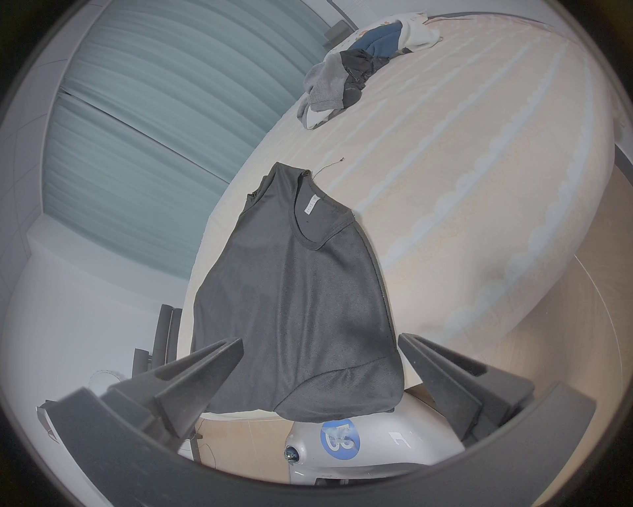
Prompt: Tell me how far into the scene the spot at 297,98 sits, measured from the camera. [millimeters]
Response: Close to 1157 millimeters.

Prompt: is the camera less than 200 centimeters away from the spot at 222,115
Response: yes

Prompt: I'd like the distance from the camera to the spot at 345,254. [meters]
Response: Around 0.179 meters.

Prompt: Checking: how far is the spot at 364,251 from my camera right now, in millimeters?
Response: 164 millimeters or so.

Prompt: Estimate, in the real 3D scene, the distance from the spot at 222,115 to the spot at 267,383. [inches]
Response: Straight line: 67.6 inches.

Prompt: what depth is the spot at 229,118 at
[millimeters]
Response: That's 1095 millimeters.

